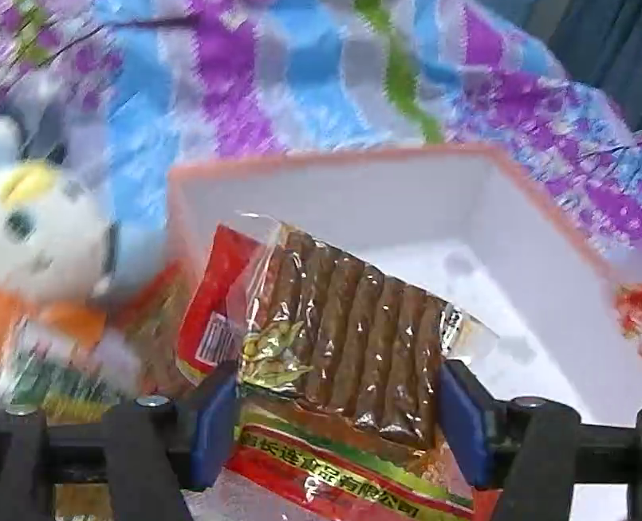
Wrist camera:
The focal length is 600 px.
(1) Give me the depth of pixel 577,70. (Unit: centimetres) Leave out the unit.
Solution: 233.3
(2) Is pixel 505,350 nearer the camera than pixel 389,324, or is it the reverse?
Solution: pixel 389,324
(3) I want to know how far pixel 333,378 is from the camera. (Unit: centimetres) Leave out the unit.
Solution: 14.4
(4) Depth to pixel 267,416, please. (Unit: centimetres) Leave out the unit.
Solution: 14.1
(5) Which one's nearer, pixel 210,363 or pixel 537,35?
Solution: pixel 210,363
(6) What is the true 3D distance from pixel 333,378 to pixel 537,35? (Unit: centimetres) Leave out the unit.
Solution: 254.6
